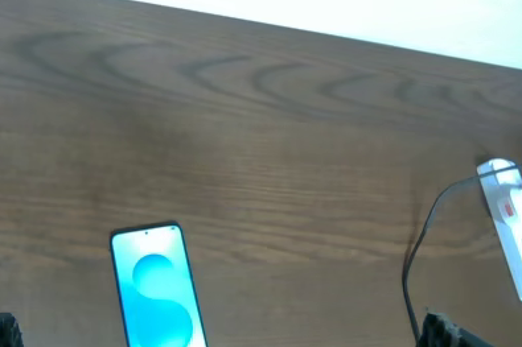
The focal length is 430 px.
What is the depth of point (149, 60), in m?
0.543
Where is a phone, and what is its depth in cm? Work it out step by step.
Location: (161, 314)
Edge pixels: (123, 314), (195, 300)
Span in the image = sqrt((195 - 123)^2 + (314 - 300)^2) = 73 px
Real span: about 7.3 cm
Depth = focal length * real span / span in the image = 430 * 7.3 / 73 = 43.0 cm
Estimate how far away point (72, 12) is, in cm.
53.3
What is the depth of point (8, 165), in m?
0.441
